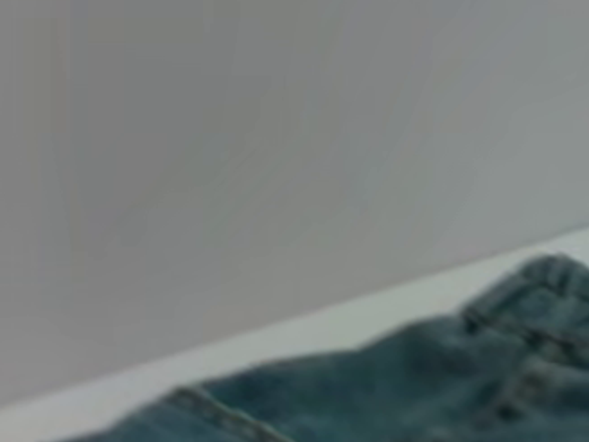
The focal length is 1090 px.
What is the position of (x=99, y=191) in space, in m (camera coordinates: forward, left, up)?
(0.359, 0.065, 0.010)

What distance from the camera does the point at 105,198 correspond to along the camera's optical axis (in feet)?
1.19

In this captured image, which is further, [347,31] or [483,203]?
[483,203]

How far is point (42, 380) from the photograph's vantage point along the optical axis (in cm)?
36.9

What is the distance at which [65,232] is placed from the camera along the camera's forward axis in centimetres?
35.6

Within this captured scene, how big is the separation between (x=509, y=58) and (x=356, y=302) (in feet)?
0.39

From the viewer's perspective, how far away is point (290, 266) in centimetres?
42.7

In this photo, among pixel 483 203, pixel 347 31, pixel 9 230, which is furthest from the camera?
pixel 483 203

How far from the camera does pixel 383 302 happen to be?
18.00 inches

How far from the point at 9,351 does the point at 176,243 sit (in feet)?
0.23

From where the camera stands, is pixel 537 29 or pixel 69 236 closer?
pixel 69 236

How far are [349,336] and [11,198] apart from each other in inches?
5.86

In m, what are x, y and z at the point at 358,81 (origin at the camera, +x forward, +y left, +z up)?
(0.418, -0.024, 0.053)

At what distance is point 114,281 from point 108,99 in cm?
6.5

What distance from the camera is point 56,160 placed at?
345 mm

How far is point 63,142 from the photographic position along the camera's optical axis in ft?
1.13

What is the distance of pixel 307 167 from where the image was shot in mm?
416

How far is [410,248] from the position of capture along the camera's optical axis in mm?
469

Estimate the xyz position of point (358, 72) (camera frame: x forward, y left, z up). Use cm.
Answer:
(41.6, -2.4, 5.6)

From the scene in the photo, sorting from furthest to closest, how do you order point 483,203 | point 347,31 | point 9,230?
point 483,203 > point 347,31 > point 9,230

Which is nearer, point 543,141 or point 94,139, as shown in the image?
point 94,139

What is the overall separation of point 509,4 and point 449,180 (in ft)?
0.25

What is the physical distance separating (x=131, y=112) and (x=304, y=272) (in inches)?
4.34
